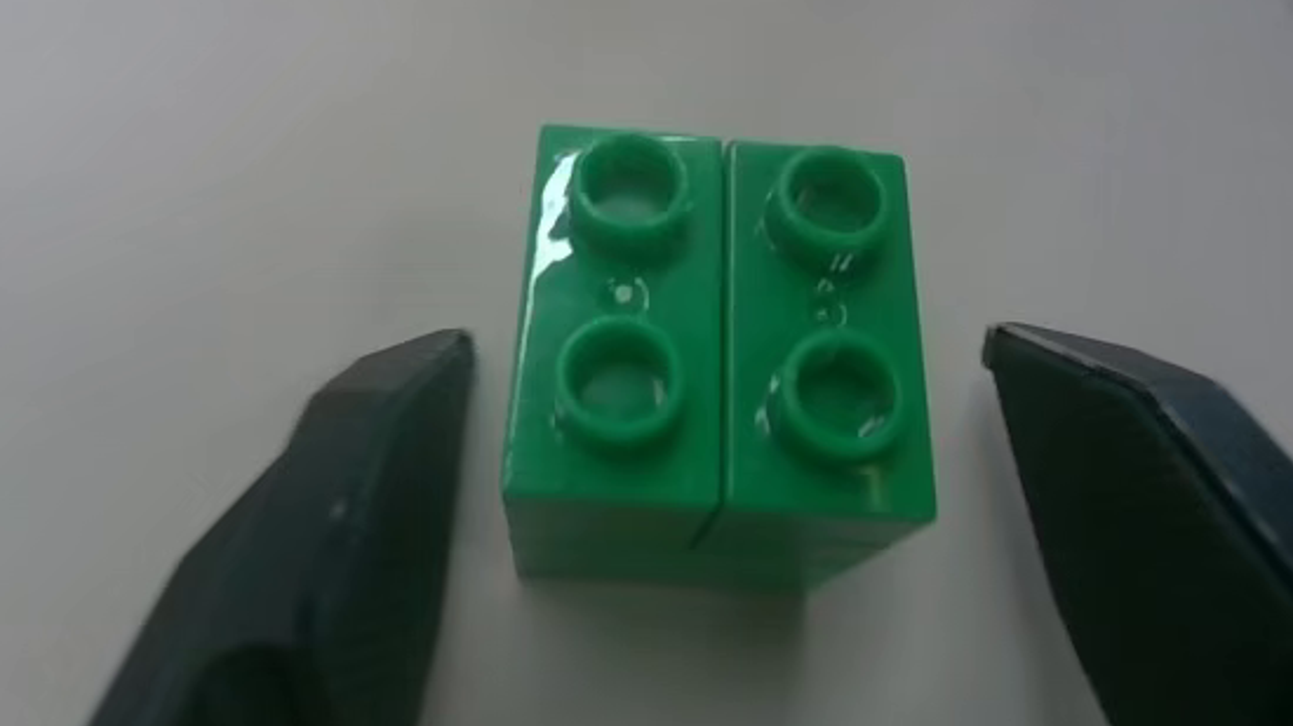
the green cube at x=713, y=353 maximum length: 4.1 centimeters.
the green cube at x=713, y=353 depth estimate: 7.8 centimeters.
the green cube at x=713, y=353 width estimate: 1.7 centimeters.
